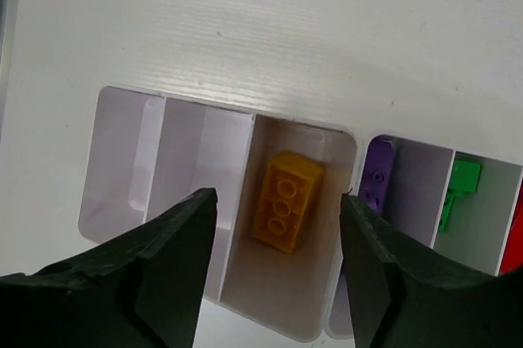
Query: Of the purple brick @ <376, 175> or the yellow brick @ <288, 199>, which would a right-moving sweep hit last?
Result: The purple brick
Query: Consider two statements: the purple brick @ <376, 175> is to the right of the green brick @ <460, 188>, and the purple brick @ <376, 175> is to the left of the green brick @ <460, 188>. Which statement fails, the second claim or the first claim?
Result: The first claim
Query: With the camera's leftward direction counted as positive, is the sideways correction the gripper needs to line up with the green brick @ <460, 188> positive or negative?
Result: Negative
